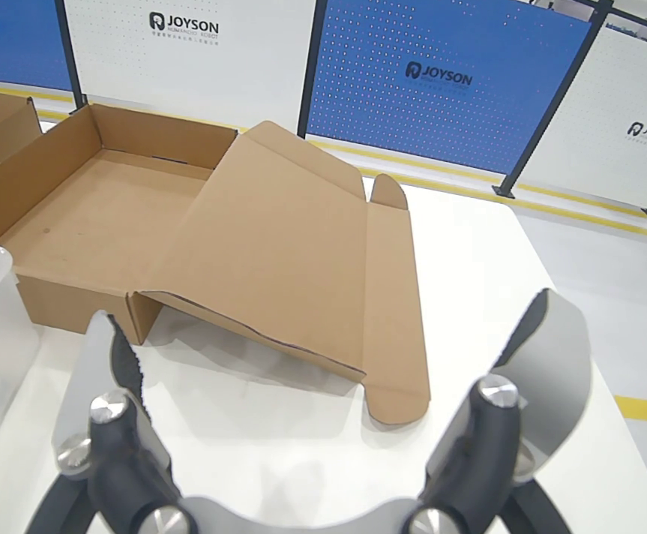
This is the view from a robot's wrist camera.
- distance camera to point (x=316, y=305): 335 mm
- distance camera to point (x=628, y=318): 1711 mm
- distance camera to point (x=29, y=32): 2070 mm
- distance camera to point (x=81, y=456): 72 mm
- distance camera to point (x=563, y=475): 291 mm
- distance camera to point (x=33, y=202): 403 mm
